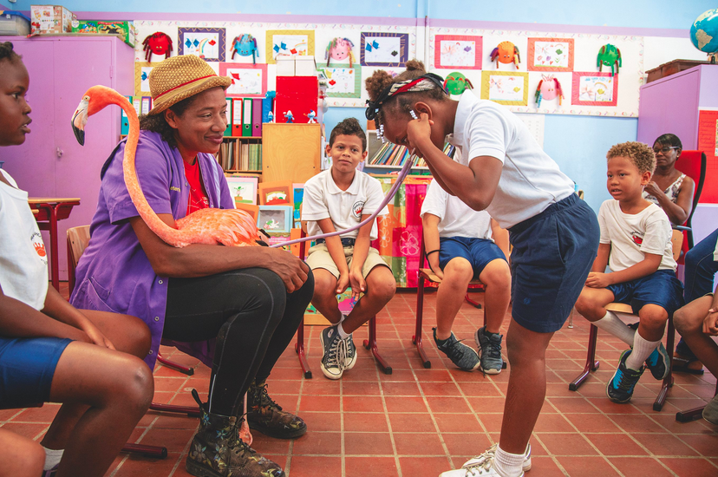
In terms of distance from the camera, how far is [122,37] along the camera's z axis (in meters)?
4.39

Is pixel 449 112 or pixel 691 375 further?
pixel 691 375

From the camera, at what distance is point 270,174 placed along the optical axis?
3771mm

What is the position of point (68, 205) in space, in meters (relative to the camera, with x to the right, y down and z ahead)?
(-1.78, -0.20, 2.69)

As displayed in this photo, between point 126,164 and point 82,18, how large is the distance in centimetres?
451

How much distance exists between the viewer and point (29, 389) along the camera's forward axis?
86 cm

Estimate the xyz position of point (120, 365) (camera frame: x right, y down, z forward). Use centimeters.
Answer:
(-51, 27, 94)

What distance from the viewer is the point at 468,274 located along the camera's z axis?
238 cm

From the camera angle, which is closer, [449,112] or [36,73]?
[449,112]

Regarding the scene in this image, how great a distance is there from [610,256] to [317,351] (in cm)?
165

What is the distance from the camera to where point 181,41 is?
4678 millimetres

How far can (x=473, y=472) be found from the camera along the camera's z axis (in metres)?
1.37

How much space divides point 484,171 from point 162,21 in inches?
185

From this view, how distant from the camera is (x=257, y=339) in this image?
130 cm

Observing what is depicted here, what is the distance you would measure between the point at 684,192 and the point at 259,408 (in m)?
3.22

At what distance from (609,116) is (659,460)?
4.28 meters

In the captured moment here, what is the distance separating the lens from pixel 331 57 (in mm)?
4734

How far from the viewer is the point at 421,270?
265 centimetres

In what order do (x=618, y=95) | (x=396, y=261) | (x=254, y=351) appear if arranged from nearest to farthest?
(x=254, y=351)
(x=396, y=261)
(x=618, y=95)

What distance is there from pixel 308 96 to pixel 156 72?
8.32 feet

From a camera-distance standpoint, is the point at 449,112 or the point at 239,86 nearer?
the point at 449,112

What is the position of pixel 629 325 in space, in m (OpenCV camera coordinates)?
(1.30, 0.42, 2.20)

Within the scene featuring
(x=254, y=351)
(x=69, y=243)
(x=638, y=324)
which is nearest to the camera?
(x=254, y=351)
